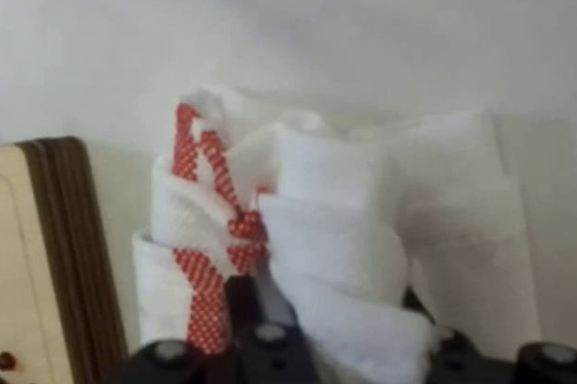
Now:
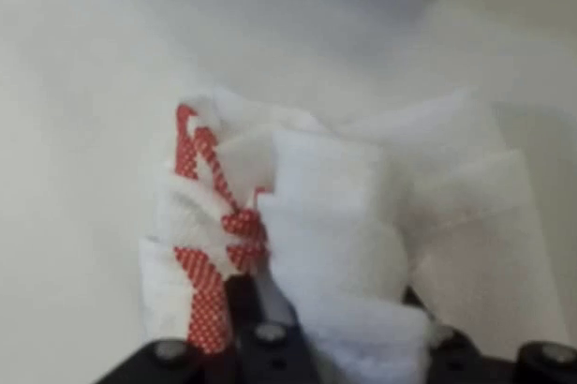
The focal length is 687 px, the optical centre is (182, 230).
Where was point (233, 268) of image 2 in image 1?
moved
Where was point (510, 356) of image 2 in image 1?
on the gripper
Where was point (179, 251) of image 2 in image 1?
moved
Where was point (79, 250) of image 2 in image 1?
[523, 139]
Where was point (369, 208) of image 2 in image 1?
moved
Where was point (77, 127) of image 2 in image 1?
out of view
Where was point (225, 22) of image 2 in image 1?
out of view
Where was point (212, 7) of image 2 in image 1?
out of view
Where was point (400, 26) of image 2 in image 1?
out of view
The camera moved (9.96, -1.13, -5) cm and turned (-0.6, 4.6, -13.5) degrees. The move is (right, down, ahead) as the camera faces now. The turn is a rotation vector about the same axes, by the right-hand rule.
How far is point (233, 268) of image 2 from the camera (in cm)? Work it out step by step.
Same point in image 1: it moved, so can't triangulate
Depth ≈ 16.2 cm
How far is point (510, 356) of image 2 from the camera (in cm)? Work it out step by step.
Same point in image 1: it moves with the camera, so can't triangulate
Depth ≈ 16.2 cm
